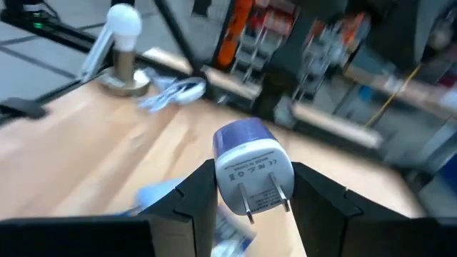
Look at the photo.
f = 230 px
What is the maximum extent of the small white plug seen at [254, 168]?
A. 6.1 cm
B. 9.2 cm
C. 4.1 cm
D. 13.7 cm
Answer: C
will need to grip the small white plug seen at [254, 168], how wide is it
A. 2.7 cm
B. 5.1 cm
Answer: A
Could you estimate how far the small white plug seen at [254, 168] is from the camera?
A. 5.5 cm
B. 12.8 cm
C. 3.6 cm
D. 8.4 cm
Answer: D
